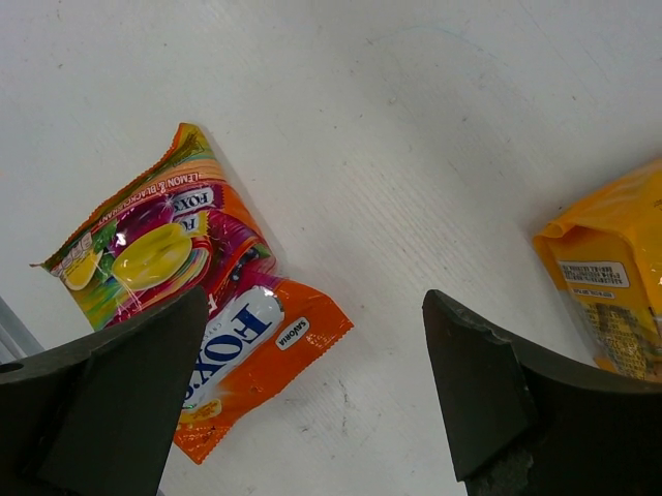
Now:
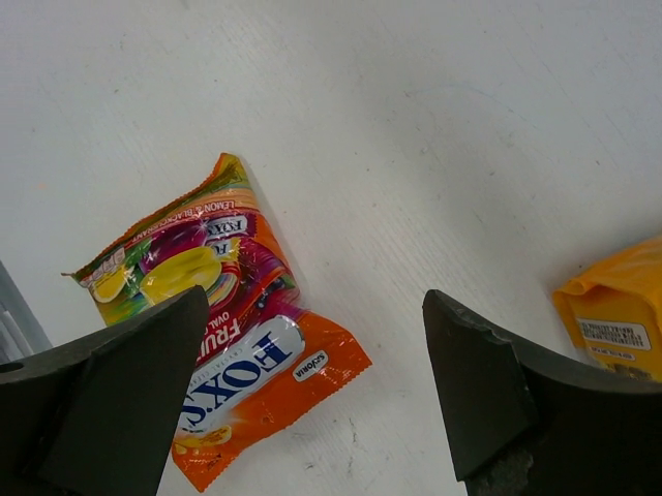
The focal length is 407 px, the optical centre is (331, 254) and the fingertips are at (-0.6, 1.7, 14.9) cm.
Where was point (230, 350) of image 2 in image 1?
[209, 326]
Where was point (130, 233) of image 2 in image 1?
[95, 216]
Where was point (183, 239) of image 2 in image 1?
[150, 217]
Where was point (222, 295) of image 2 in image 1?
[195, 271]
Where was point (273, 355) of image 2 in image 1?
[253, 327]
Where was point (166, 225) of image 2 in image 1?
[130, 205]
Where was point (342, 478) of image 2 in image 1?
[338, 438]
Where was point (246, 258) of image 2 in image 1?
[216, 231]
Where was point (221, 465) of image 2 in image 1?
[217, 437]
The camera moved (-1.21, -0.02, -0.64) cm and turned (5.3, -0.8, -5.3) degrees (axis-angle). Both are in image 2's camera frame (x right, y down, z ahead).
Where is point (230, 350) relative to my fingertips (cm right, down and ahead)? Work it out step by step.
Same point in image 1: (209, 326)
Lens distortion: small
Corrected for the turn = (209, 326) rotated by (-5.3, 0.8, 5.3) degrees = (205, 354)
Shift in x = 205 − 230 = -25 px
Pixels from centre = 205 − 331 = -126 px
Depth = (focal length × move right − pixels from centre × move ahead) ÷ shift = (407 × (-1.21) − (-126) × (-0.64)) ÷ (-25) = (-492.47 − 80.64) ÷ (-25) = -573.11 ÷ (-25) = 22.9 cm
Right of the camera = (x − centre x) × depth ÷ focal length = (230 − 331) × 22.9 ÷ 407 = -5.7 cm
Down from the camera = (y − centre y) × depth ÷ focal length = (350 − 254) × 22.9 ÷ 407 = 5.4 cm
Offset = (right, down, depth) − fingertips = (-5.7, 5.4, 22.9) − (-0.6, 1.7, 14.9) = (-5.1, 3.7, 8.0) cm
Between the fingers? no
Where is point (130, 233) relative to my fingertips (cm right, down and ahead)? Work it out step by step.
Same point in image 1: (95, 216)
Lens distortion: small, but there's too little parallax to triangulate reliably
Depth ≈ 25.4 cm
Right of the camera = (x − centre x) × depth ÷ focal length = (130 − 331) × 25.4 ÷ 407 = -12.5 cm
Down from the camera = (y − centre y) × depth ÷ focal length = (233 − 254) × 25.4 ÷ 407 = -1.3 cm
Offset = (right, down, depth) − fingertips = (-12.5, -1.3, 25.4) − (-0.6, 1.7, 14.9) = (-11.9, -3.0, 10.5) cm
Between the fingers? no
